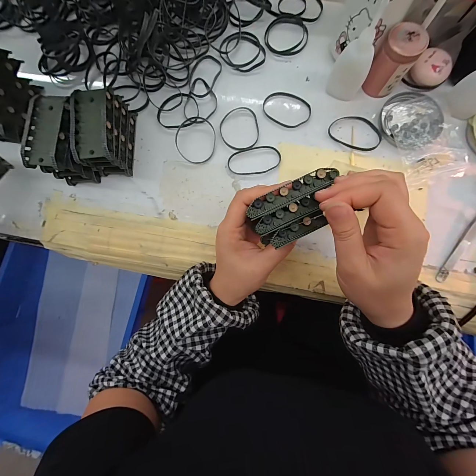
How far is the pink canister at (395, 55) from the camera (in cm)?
28.5
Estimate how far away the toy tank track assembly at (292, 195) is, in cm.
20.6
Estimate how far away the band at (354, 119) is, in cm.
30.7
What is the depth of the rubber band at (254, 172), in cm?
31.1
